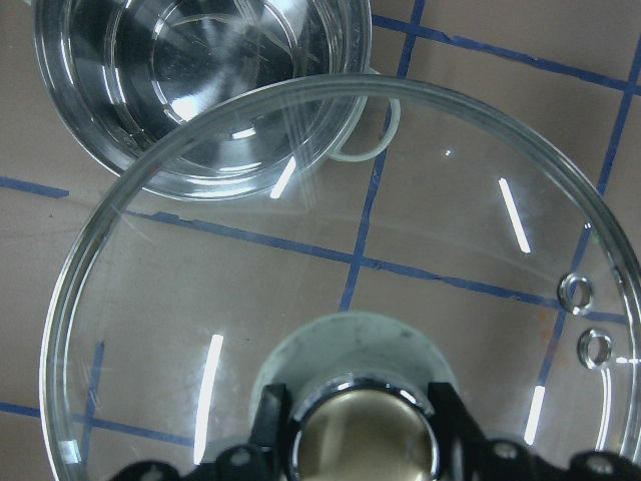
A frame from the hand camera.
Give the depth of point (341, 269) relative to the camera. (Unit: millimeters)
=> 492 mm
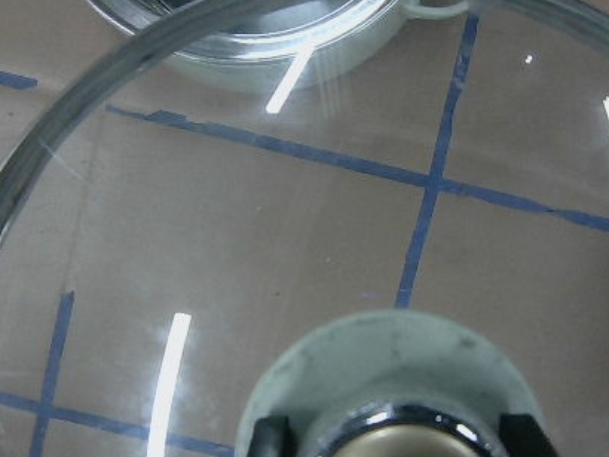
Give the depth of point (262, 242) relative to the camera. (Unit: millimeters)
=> 516 mm
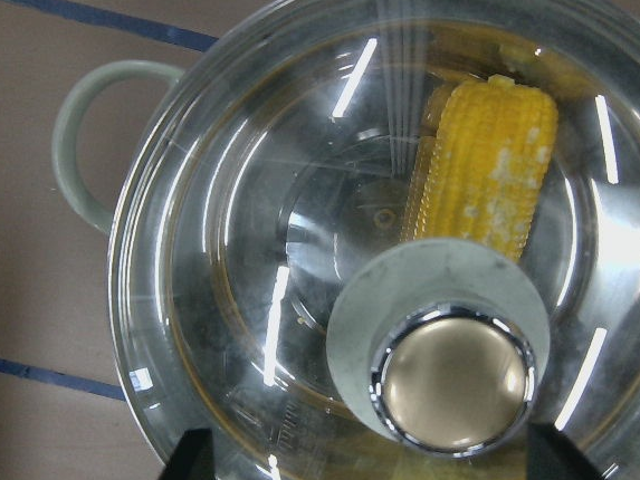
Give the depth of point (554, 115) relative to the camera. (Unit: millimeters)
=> 220 mm
